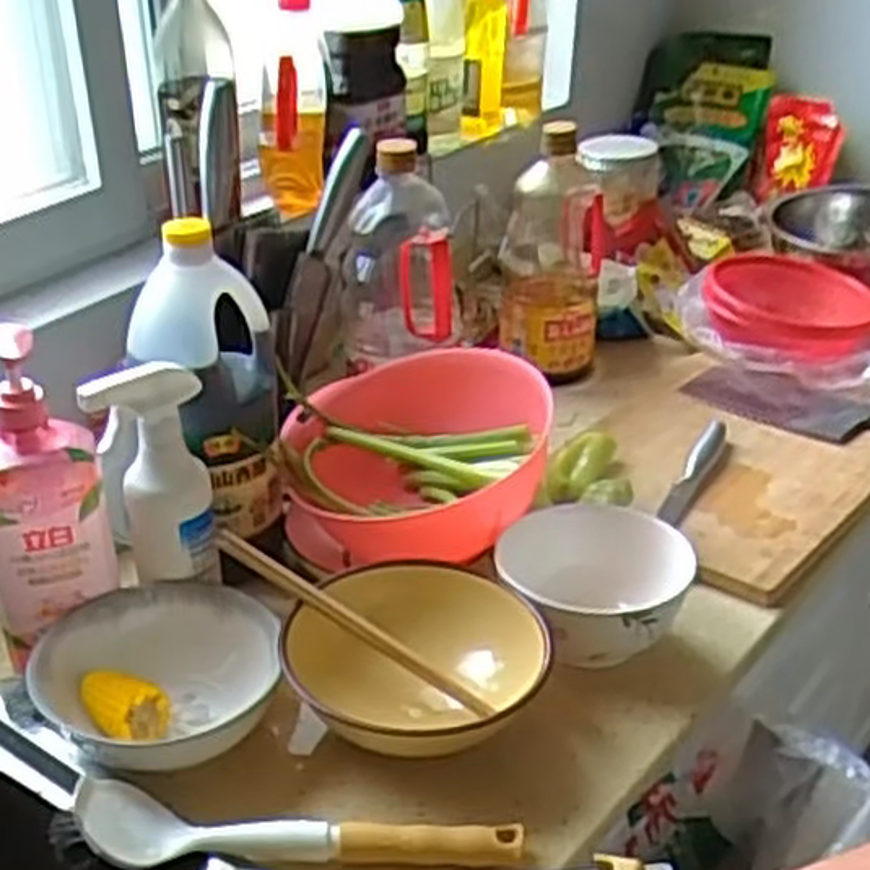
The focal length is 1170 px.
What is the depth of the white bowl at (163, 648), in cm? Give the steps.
Opposite edges: (23, 677), (282, 677)
True span ~ 18.1 cm
Apparent span = 282 - 23 = 259 px
Distance from the camera = focal length * true span / apparent span = 1170 * 18.1 / 259 = 81.8 cm
